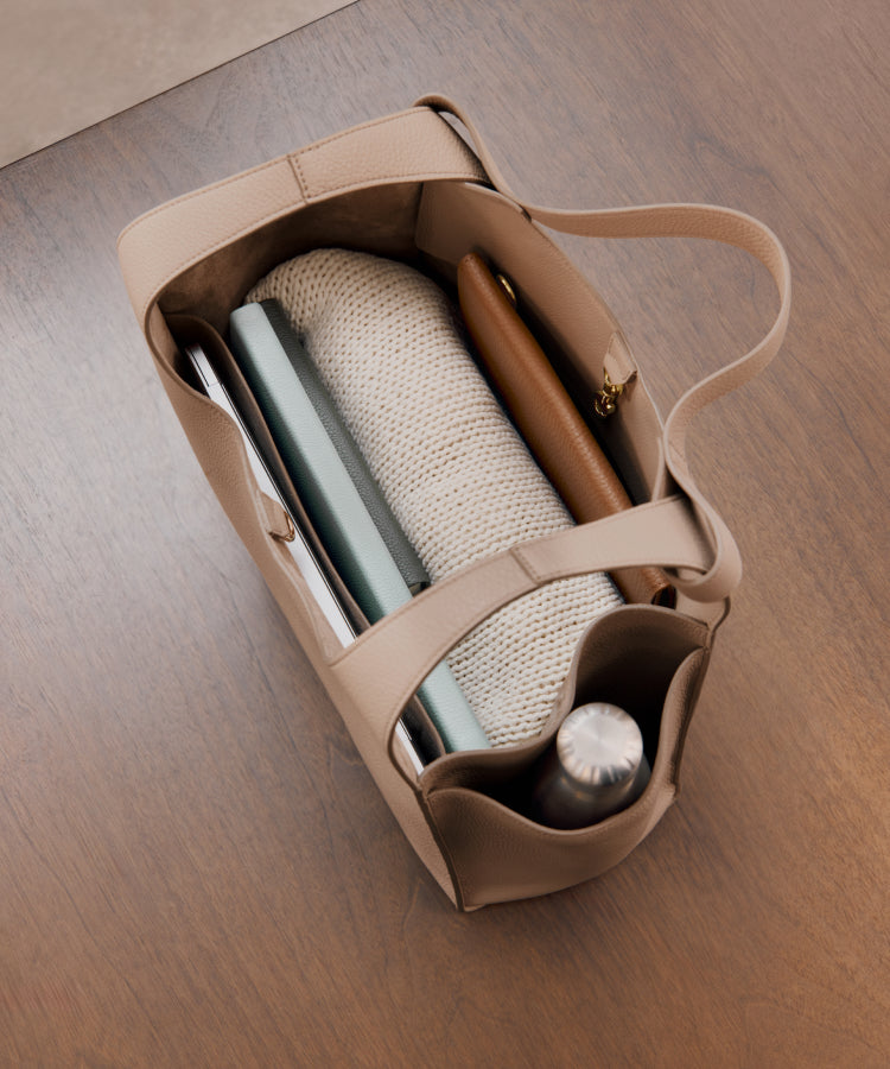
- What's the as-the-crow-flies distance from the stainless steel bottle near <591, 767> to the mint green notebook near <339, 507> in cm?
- 17.7 centimetres
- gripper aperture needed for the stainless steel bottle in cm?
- 6.1 centimetres
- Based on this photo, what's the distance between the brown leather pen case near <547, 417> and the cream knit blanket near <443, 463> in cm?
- 5.8 centimetres
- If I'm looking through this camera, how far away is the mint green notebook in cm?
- 69.5 centimetres
